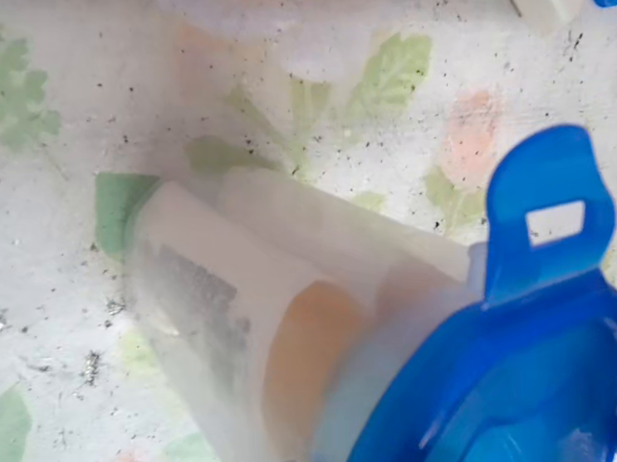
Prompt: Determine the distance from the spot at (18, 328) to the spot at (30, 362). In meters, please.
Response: They're about 0.012 meters apart.

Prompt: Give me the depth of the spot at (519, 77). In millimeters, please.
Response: Roughly 285 millimeters.

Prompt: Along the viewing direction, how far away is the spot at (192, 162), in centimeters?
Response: Its depth is about 20.7 centimeters.

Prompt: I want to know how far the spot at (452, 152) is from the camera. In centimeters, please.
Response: About 27.4 centimeters.

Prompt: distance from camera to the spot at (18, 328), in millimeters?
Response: It's about 194 millimeters away.

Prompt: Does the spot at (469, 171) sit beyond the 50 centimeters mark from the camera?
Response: no

